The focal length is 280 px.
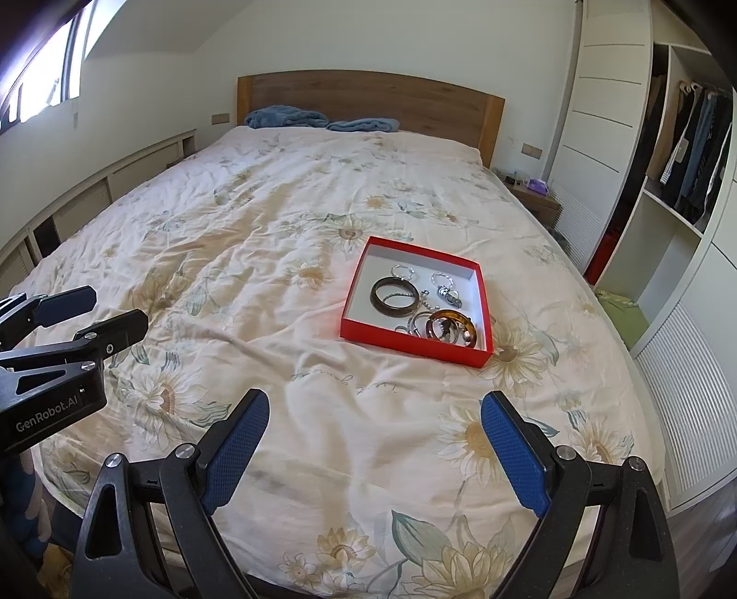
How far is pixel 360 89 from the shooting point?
1430mm

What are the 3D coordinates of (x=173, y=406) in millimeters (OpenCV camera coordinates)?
(-225, 103, 247)

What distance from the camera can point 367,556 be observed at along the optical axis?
0.180 metres

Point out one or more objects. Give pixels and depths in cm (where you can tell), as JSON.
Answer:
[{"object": "bedside table", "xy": [535, 196], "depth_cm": 153.7}, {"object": "dark bangle", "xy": [395, 296]}, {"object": "shallow red tray", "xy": [353, 291]}, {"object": "amber bangle", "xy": [450, 327]}, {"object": "wooden headboard", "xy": [369, 99], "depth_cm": 147.7}]

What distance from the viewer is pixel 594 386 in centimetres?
33.3

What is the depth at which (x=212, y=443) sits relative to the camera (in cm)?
7.2

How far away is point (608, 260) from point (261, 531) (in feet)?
6.052

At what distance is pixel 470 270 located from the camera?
1.632ft

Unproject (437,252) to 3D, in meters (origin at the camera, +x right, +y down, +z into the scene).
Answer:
(0.111, -0.110, 0.491)

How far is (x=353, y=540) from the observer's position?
191 millimetres

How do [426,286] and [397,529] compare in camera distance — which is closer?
[397,529]

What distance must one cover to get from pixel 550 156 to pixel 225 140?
7.358ft

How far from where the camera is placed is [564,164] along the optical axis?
147.3cm

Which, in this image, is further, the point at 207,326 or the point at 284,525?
the point at 207,326

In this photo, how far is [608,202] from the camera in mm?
1081

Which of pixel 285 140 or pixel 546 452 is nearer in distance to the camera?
pixel 546 452

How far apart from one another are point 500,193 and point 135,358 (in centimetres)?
126.6

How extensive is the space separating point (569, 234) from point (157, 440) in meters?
2.066
